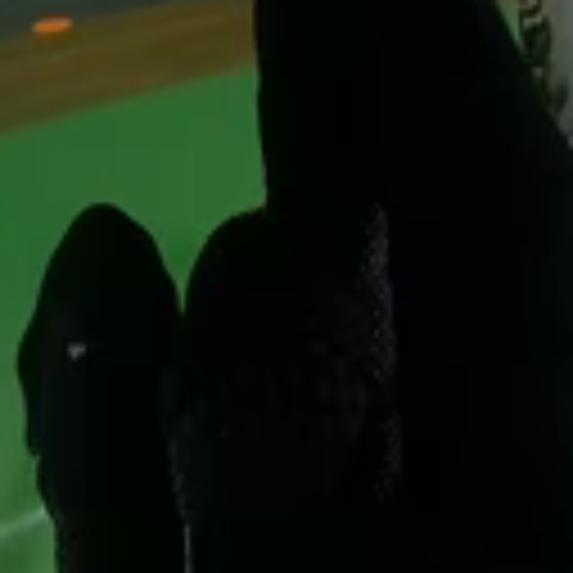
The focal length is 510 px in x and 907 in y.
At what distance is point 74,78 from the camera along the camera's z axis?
334 millimetres

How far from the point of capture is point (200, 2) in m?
0.30

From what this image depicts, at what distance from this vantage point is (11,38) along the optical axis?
0.27 metres

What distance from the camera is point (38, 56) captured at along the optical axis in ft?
0.96

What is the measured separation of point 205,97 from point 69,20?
0.545 feet

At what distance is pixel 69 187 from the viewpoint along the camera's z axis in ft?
1.37

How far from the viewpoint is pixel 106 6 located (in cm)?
27.0

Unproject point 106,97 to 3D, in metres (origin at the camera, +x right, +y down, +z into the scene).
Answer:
(-0.133, -0.078, 0.379)

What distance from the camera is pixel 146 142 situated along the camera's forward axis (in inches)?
16.74

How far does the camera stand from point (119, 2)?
272mm

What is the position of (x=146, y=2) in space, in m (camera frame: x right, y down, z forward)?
(-0.076, -0.087, 0.281)

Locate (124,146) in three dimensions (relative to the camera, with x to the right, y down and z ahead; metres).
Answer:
(-0.133, -0.064, 0.421)

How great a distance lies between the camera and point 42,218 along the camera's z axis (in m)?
0.42
